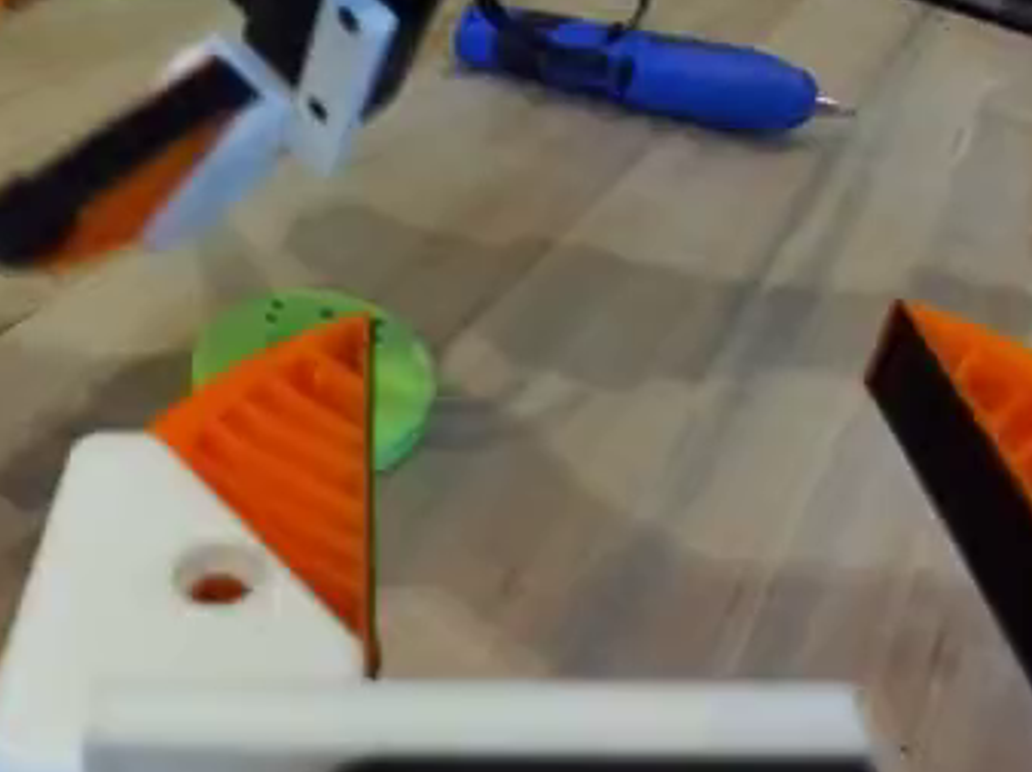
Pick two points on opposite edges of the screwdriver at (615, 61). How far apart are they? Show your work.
True span ~ 20.6 cm
Edge pixels: (455, 25), (818, 108)
Apparent span = sqrt((818 - 455)**2 + (108 - 25)**2) = 372 px
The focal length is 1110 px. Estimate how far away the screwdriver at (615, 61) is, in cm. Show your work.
Depth = focal length * true span / apparent span = 1110 * 20.6 / 372 = 61.5 cm
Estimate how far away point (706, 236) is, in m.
0.55
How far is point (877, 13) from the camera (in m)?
0.83
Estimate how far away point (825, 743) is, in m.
0.08
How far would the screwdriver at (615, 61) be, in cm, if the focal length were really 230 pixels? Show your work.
Depth = focal length * true span / apparent span = 230 * 20.6 / 372 = 12.7 cm
